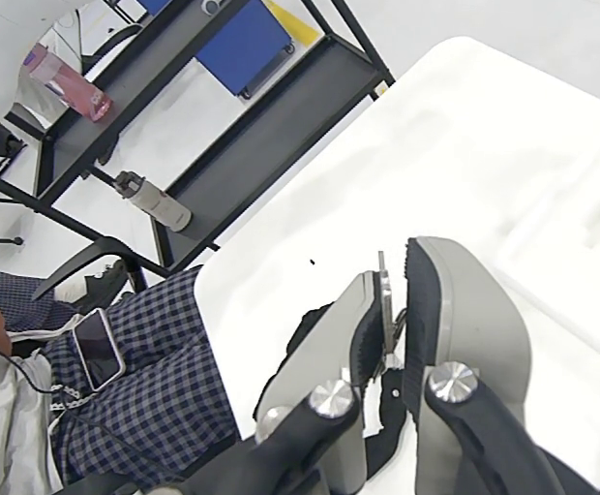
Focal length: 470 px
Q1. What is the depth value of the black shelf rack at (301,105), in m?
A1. 1.323

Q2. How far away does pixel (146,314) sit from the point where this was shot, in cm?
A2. 94.2

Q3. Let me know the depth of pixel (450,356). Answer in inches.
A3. 3.6

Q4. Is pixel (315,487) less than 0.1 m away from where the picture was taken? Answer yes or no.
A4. yes

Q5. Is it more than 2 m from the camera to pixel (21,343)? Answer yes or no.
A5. no

